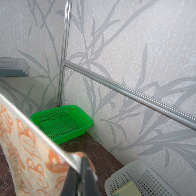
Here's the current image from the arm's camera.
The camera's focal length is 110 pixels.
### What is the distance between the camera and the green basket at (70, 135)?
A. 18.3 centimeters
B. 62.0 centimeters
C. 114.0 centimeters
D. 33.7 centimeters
B.

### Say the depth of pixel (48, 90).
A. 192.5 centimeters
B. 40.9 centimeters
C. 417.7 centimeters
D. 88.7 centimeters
D.

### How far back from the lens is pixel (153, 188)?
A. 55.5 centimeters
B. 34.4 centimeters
A.

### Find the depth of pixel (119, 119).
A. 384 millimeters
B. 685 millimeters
B.

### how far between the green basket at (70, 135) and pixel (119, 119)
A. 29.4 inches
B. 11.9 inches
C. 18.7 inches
B.

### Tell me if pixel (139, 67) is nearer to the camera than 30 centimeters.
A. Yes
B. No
B.

